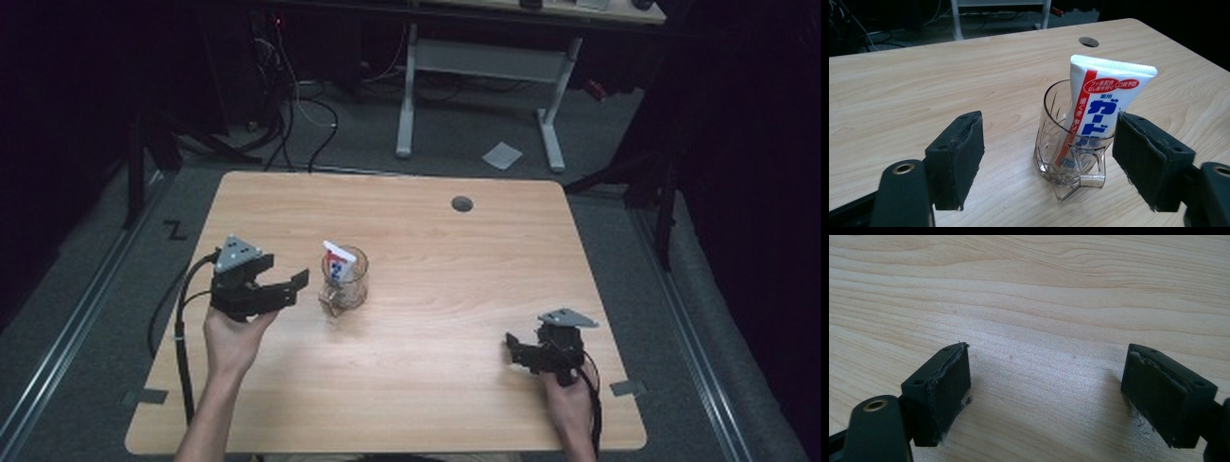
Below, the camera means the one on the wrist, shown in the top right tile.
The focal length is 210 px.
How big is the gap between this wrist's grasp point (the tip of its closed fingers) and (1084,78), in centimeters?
5.3

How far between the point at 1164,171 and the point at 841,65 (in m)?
0.45

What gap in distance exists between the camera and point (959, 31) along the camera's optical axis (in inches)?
62.47

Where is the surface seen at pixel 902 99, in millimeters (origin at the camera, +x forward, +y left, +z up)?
(301, 187, 20)

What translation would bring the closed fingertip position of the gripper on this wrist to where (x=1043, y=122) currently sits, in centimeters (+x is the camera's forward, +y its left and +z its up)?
(8.0, -0.3, -0.2)

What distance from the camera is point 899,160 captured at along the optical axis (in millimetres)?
239

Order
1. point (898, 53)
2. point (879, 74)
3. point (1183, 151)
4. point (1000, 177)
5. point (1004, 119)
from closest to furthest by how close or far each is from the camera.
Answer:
point (1183, 151)
point (1000, 177)
point (1004, 119)
point (879, 74)
point (898, 53)

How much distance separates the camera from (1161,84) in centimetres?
40.2

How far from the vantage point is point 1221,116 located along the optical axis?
1.170 ft

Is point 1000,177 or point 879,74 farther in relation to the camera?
point 879,74

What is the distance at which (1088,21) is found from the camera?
2.24m

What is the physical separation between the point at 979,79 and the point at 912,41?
5.088ft

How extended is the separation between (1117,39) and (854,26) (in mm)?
1748

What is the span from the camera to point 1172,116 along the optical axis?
342mm

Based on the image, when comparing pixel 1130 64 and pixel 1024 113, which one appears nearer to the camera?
pixel 1130 64

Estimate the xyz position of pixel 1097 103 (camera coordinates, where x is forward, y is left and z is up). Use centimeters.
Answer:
(15.5, -5.2, 0.7)

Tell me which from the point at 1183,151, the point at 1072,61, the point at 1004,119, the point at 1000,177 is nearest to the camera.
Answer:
the point at 1183,151

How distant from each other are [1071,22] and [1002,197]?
2.26 m

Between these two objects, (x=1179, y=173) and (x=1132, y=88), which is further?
(x=1132, y=88)

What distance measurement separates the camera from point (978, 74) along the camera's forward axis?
35.9 cm

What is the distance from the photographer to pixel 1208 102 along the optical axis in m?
0.38

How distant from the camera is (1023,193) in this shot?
0.756ft

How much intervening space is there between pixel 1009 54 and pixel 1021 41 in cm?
6.2

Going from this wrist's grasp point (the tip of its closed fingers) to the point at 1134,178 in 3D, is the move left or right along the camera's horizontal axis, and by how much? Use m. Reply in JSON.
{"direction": "right", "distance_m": 0.032}

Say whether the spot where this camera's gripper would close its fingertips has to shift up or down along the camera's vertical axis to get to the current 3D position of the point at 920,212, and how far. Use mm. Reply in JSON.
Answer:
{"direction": "down", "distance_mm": 17}

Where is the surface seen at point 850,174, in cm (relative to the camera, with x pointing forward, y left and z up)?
(22.2, 19.5, -6.7)

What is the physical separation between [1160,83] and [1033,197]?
0.35 m
